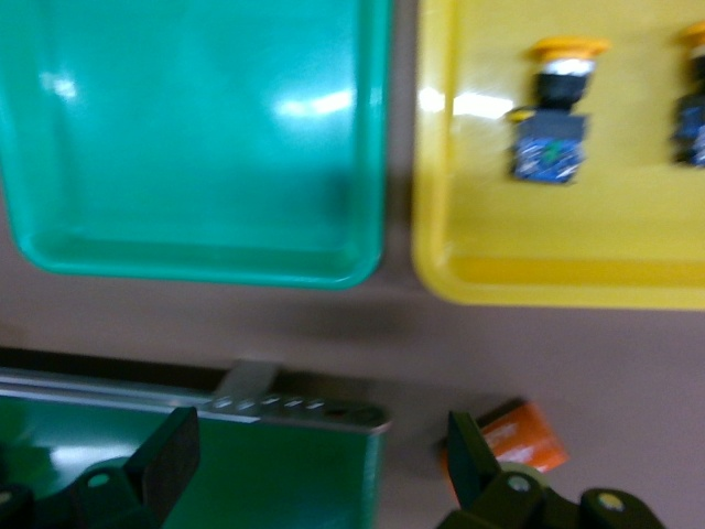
Q: Pick the nearer of the spot at (587, 204) and the spot at (585, 72).
A: The spot at (585, 72) is closer.
Q: The spot at (184, 238) and the spot at (553, 21): which of them is farther from the lens?
A: The spot at (184, 238) is the more distant one.
Q: How far does the camera sit from the spot at (523, 484) (inches)? Roughly is fine.
A: Approximately 4 inches.
